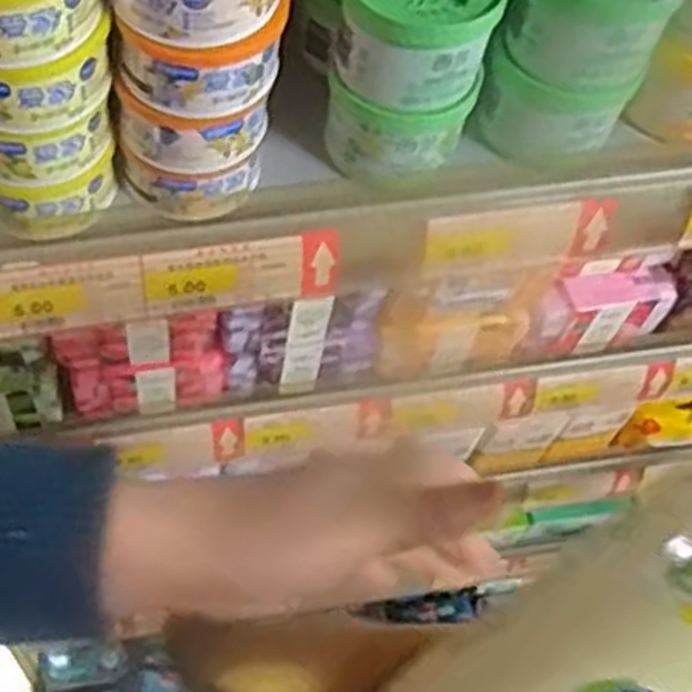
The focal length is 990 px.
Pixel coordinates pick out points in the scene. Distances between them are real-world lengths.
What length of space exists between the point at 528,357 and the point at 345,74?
293 millimetres

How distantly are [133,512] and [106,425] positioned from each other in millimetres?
312

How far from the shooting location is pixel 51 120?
14.68 inches

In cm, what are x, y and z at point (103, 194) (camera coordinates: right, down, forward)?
(-11.1, -7.0, 44.1)

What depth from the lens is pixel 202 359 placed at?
0.57 meters

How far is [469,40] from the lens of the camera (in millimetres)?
404

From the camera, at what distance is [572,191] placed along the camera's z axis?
1.617 feet

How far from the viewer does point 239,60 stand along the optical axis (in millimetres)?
373

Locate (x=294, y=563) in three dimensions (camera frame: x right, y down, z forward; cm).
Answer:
(-1.8, 6.9, 31.9)

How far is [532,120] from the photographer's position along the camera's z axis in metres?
0.47

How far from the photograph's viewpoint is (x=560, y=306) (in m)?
0.62

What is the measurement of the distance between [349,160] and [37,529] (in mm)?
238

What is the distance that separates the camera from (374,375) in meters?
0.65

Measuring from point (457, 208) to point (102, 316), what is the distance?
177mm

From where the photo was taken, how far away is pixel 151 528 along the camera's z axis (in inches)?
12.20

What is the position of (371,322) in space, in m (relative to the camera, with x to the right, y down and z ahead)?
(0.013, -0.015, 0.595)
